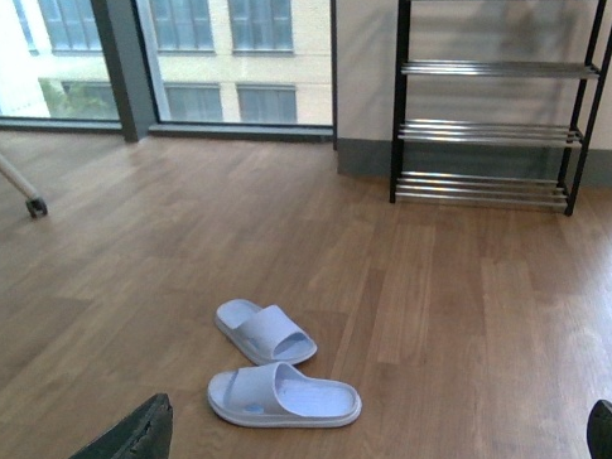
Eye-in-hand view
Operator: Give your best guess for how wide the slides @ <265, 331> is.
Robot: 10.7 centimetres
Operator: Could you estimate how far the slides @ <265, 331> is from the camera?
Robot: 87.9 centimetres
